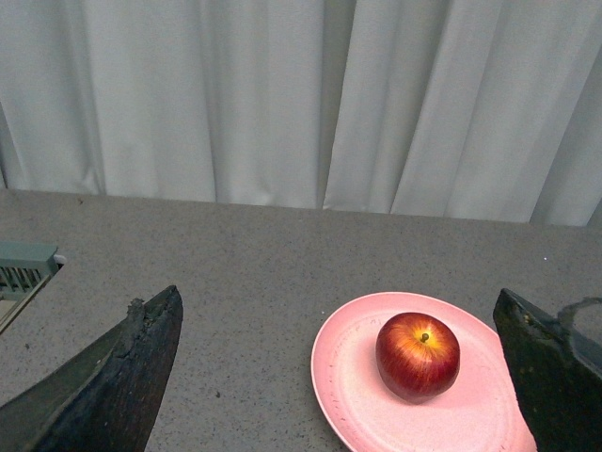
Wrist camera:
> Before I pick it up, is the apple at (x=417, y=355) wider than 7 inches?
No
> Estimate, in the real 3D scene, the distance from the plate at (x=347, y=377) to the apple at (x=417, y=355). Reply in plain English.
3.4 inches
